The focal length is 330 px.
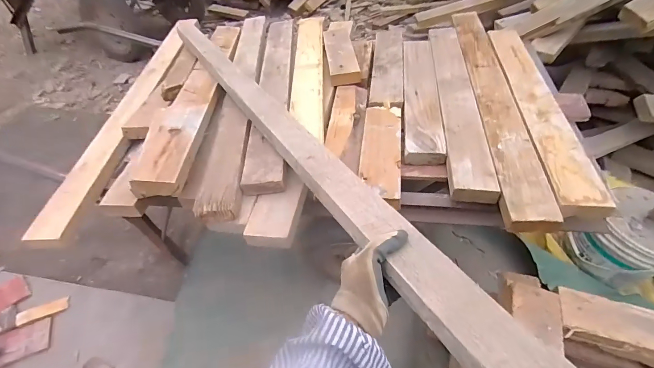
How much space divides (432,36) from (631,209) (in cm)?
77.1

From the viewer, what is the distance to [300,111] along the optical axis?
2.661 ft

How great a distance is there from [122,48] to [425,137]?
1951 millimetres

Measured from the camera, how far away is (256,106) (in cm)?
75.0

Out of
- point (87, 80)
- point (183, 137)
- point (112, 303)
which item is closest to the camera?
point (183, 137)

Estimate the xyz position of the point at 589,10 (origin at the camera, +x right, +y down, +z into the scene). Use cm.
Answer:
(78.6, -51.9, 99.5)

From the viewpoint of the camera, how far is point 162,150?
2.236 feet

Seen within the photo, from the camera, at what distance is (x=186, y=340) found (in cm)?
91.1

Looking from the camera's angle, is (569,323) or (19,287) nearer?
(569,323)

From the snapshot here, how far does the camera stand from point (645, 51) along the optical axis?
1.195 m

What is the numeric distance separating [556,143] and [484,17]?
116.1 cm

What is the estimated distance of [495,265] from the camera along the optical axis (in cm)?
114.8

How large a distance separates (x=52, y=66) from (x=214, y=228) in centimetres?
204.5

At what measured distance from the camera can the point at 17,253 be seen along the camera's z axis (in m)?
1.157

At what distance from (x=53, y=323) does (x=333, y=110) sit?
1.062 metres

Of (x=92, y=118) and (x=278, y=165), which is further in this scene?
(x=92, y=118)

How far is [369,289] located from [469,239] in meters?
0.926

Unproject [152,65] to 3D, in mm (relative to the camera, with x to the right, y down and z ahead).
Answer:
(-578, -392, 1105)

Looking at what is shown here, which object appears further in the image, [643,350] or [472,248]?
[472,248]

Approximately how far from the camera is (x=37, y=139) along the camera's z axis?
158.8 centimetres

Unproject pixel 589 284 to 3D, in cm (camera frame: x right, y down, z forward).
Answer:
(81.9, 31.3, 103.7)

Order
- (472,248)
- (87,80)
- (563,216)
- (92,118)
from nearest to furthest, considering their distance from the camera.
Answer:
(563,216)
(472,248)
(92,118)
(87,80)

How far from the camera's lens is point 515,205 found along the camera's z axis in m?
0.604
